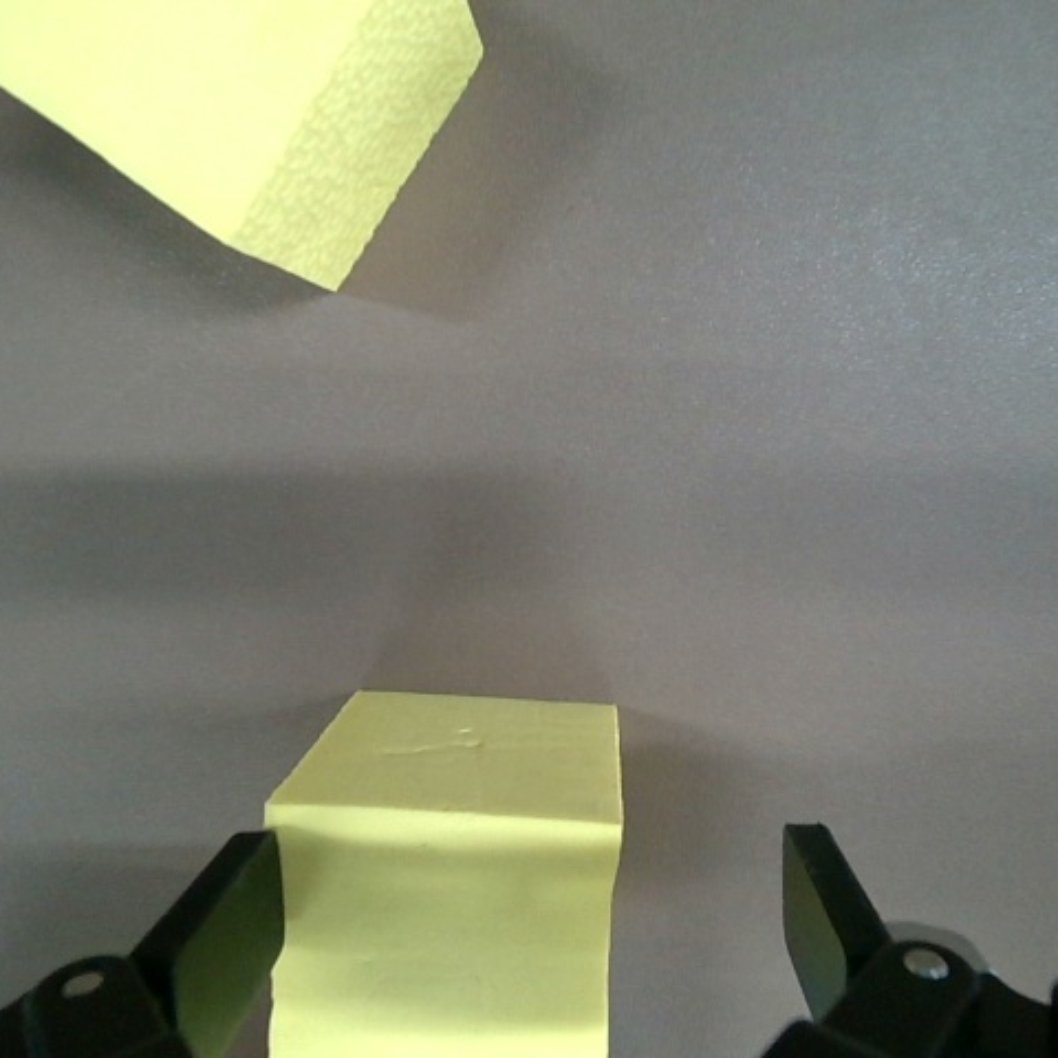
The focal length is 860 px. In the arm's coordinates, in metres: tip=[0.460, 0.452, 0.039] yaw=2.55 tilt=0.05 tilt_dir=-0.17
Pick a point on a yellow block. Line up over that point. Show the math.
Yellow block: pixel (448, 827)
Where the gripper would land: (533, 843)
Gap right in the image ~ -0.013 m
Gap up in the image ~ 0.013 m
Image right, in the arm's axes = (cos(yaw), sin(yaw)) = (cos(2.55), sin(2.55)) = (-0.830, 0.558)
Image up, in the arm's axes = (-sin(yaw), cos(yaw)) = (-0.558, -0.830)
Move = gap right * image right + gap up * image up = -0.013 * (-0.830, 0.558) + 0.013 * (-0.558, -0.830) = (0.004, -0.018) m
Goal = tip + move = (0.460, 0.452) + (0.004, -0.018) = (0.464, 0.434) m
Length of the move = sqrt(0.004**2 + (-0.018)**2) = 0.018 m
Lined up already (within 0.02 m)? 0.018 < 0.02, so yes
